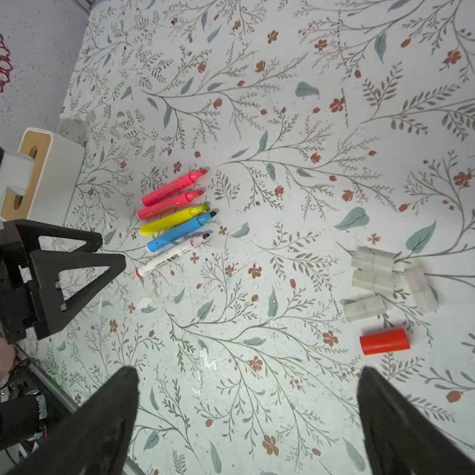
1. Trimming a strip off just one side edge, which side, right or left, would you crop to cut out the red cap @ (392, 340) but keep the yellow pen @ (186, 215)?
Right
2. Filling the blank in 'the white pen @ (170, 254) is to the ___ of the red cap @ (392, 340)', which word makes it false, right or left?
Right
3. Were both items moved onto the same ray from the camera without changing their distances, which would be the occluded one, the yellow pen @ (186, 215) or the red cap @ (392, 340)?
The yellow pen
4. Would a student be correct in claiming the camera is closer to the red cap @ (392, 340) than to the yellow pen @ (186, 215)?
Yes
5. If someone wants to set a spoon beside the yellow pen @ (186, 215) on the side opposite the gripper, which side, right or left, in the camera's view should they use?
Left
